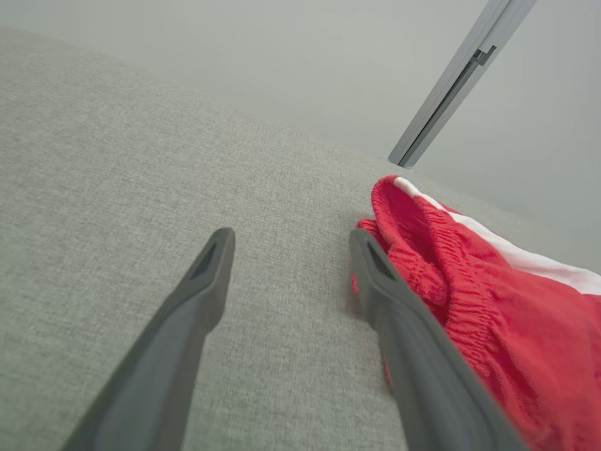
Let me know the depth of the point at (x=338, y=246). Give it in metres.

The camera is 0.210 m from the point at (x=338, y=246).

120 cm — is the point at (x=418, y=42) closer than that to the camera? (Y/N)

Y

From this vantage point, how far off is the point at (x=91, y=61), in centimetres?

That's 28.9 cm.

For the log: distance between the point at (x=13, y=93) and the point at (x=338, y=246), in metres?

Roughly 0.262 m in a straight line.

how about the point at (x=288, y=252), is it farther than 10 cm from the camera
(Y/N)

Y

